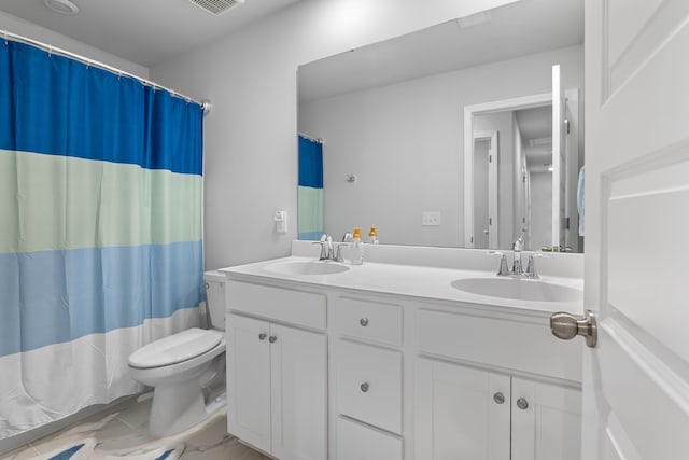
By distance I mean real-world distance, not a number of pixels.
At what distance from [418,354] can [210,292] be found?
1555mm

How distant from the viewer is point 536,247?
142 cm

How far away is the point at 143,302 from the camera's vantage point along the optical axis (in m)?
2.01

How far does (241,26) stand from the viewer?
219cm

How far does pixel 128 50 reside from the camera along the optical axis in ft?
8.05

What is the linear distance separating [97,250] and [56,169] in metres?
0.44

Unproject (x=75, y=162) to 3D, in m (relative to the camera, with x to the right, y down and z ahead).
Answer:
(-1.36, -0.34, 1.71)

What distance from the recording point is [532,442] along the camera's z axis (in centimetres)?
93

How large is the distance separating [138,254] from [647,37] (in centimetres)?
224

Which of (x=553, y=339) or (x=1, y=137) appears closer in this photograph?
(x=553, y=339)

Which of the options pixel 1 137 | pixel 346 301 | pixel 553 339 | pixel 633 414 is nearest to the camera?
pixel 633 414

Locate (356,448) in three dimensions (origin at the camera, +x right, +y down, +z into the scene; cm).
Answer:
(4, 79, 122)

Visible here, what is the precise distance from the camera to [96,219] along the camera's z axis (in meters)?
1.80

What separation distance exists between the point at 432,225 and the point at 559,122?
670 mm

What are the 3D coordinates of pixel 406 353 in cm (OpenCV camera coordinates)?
(20, 41, 112)

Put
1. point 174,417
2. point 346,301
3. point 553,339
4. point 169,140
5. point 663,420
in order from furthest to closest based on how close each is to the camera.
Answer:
point 169,140, point 174,417, point 346,301, point 553,339, point 663,420

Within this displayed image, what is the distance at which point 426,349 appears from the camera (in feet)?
3.54

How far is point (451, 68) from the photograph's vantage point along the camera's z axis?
158 centimetres

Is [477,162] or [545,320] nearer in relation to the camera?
[545,320]

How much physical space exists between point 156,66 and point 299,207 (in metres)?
1.82

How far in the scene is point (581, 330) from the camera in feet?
1.97

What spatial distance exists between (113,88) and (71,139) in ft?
1.26

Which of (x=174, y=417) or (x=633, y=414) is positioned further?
(x=174, y=417)
